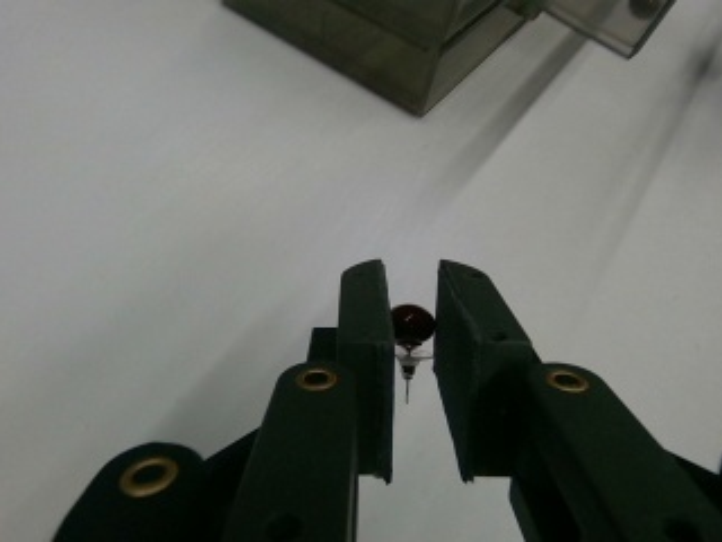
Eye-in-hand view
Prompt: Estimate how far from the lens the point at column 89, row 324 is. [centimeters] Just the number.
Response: 16.7

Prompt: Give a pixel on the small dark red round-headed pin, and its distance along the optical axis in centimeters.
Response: column 411, row 326, 9.8 centimeters

